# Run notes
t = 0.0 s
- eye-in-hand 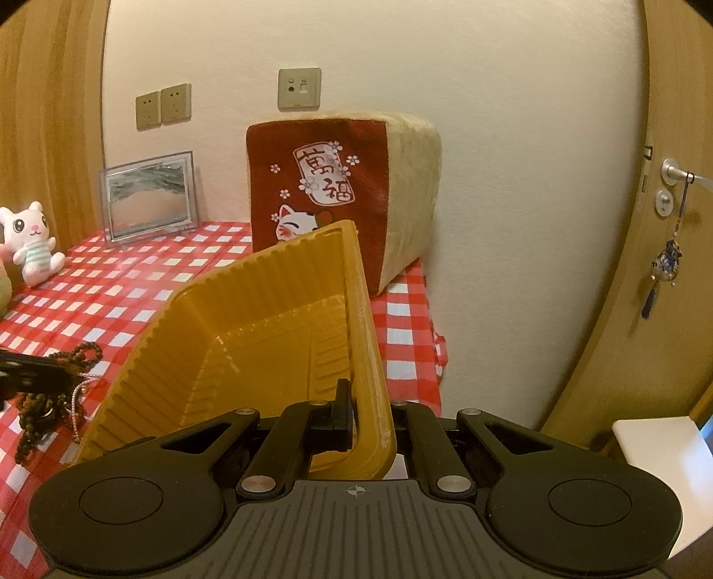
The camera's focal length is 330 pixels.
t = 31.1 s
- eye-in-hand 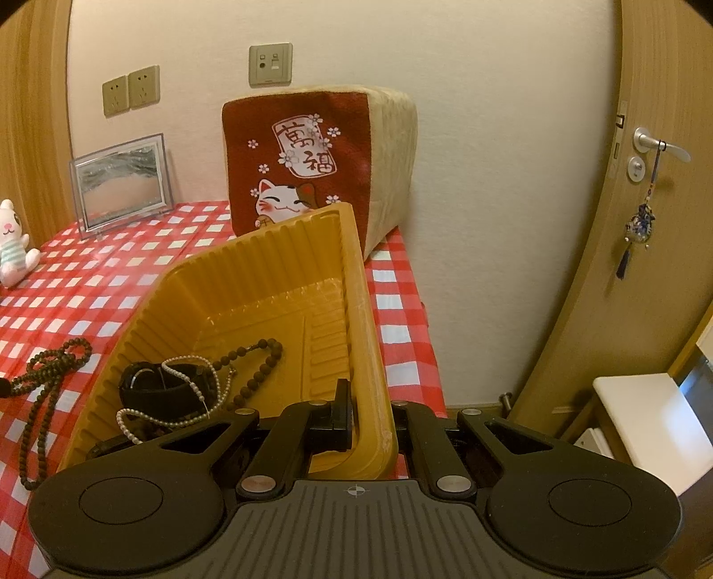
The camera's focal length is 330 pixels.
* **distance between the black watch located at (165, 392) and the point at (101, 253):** 0.454 m.
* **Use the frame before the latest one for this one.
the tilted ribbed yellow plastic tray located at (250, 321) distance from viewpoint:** 0.302 m.
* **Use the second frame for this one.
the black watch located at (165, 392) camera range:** 0.174 m.
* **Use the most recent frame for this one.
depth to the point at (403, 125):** 0.377 m.
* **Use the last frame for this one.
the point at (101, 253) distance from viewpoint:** 0.451 m.
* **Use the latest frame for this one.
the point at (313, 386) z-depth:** 0.198 m.
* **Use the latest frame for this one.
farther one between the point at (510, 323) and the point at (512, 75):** The point at (510, 323).
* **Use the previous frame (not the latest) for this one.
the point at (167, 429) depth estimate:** 0.197 m.
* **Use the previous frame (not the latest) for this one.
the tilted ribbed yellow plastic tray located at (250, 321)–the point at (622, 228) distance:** 0.773 m.
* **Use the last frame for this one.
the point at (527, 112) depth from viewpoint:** 0.517 m.
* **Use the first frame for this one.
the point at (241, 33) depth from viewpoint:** 0.459 m.
